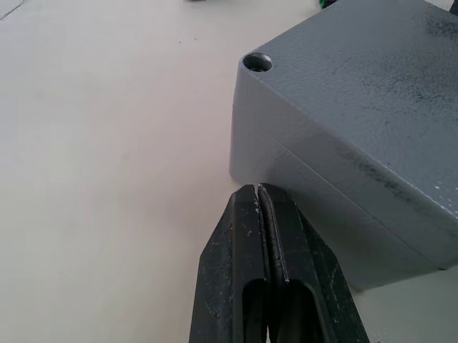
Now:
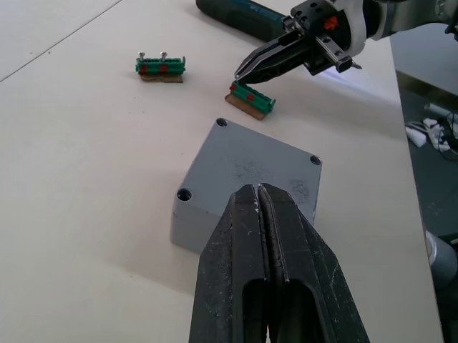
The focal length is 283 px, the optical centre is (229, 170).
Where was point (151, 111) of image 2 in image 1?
[206, 38]
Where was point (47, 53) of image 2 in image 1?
out of view
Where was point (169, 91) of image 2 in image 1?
[227, 10]
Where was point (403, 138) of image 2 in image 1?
out of view
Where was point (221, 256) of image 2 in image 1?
on the gripper
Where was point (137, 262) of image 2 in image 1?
hidden
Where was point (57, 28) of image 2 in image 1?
out of view
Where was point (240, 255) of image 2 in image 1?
on the gripper
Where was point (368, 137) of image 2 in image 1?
out of view
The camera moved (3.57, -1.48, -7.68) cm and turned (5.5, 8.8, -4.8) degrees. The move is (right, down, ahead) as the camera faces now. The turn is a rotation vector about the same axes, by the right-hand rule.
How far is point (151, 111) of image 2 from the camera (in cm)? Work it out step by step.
Same point in image 1: (206, 38)
Lens distortion: small
Corrected for the turn = (206, 38) rotated by (-5.5, -8.8, 4.8) degrees = (173, 64)
Shift in y = 64 - 111 = -47 px
Pixels from centre = 64 - 170 = -106 px
Depth = (focal length × move down - pixels from centre × move ahead) / shift = (283 × (-1.48) - (-106) × (-7.68)) / (-47) = (-418.84 - 814.08) / (-47) = -1232.92 / (-47) = 26.2 cm
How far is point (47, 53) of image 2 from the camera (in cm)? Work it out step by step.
Same point in image 1: out of view, so can't triangulate
Depth by eye ≈ 27.1 cm
